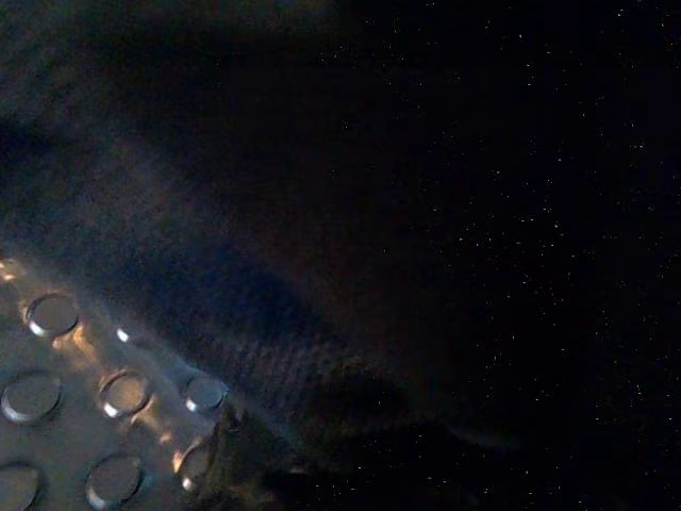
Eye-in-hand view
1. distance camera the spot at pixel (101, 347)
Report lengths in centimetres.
Maybe 10.2 cm.
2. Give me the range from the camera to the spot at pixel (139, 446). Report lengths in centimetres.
About 9.5 cm.
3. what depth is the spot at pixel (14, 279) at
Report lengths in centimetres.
The camera is 10.3 cm from the spot at pixel (14, 279).
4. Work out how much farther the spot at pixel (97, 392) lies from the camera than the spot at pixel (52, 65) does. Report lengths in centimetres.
by 4.0 cm
